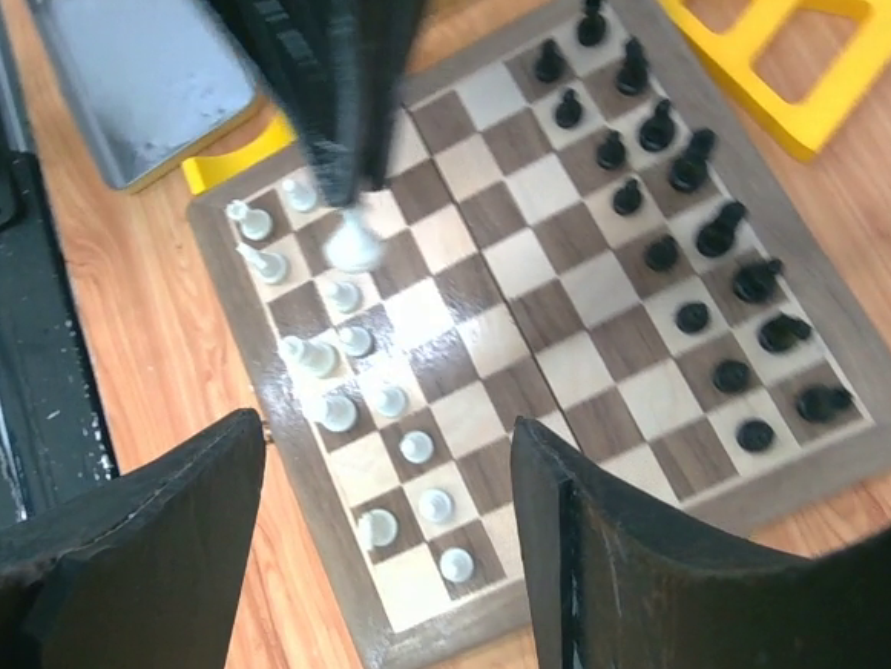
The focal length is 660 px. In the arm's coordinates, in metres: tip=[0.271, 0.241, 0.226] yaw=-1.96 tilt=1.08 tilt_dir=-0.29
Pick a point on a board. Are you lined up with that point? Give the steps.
Board: at (519, 313)
Spot straight below the gripper: (472, 457)
Offset right in the picture ~ 0.026 m
Offset up in the picture ~ 0.072 m
Picture right, in the arm's axes = (cos(yaw), sin(yaw)) = (cos(-1.96), sin(-1.96)) = (-0.379, -0.925)
Picture up, in the arm's axes = (-sin(yaw), cos(yaw)) = (0.925, -0.379)
Move = offset right * picture right + offset up * picture up = 0.026 * (-0.379, -0.925) + 0.072 * (0.925, -0.379) = (0.057, -0.051) m
Target = tip + move = (0.271, 0.241) + (0.057, -0.051) = (0.328, 0.190) m
Distance to move = sqrt(0.057**2 + (-0.051)**2) = 0.076 m
Lined up (within 0.02 m)? 0.076 >= 0.02, so no
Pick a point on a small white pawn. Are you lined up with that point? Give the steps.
Small white pawn: at (270, 264)
Spot straight below the gripper: (472, 457)
Offset right in the picture ~ -0.105 m
Offset up in the picture ~ 0.103 m
Picture right, in the arm's axes = (cos(yaw), sin(yaw)) = (cos(-1.96), sin(-1.96)) = (-0.379, -0.925)
Picture up, in the arm's axes = (-sin(yaw), cos(yaw)) = (0.925, -0.379)
Move = offset right * picture right + offset up * picture up = -0.105 * (-0.379, -0.925) + 0.103 * (0.925, -0.379) = (0.135, 0.058) m
Target = tip + move = (0.271, 0.241) + (0.135, 0.058) = (0.406, 0.299) m
Distance to move = sqrt(0.135**2 + 0.058**2) = 0.147 m
Lined up (within 0.02 m)? 0.147 >= 0.02, so no
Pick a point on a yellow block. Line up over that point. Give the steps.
Yellow block: at (848, 83)
Spot straight below the gripper: (472, 457)
Offset right in the picture ~ 0.193 m
Offset up in the picture ~ 0.183 m
Picture right, in the arm's axes = (cos(yaw), sin(yaw)) = (cos(-1.96), sin(-1.96)) = (-0.379, -0.925)
Picture up, in the arm's axes = (-sin(yaw), cos(yaw)) = (0.925, -0.379)
Move = offset right * picture right + offset up * picture up = 0.193 * (-0.379, -0.925) + 0.183 * (0.925, -0.379) = (0.096, -0.248) m
Target = tip + move = (0.271, 0.241) + (0.096, -0.248) = (0.367, -0.007) m
Distance to move = sqrt(0.096**2 + (-0.248)**2) = 0.266 m
Lined up before moving (within 0.02 m)? 0.266 >= 0.02, so no
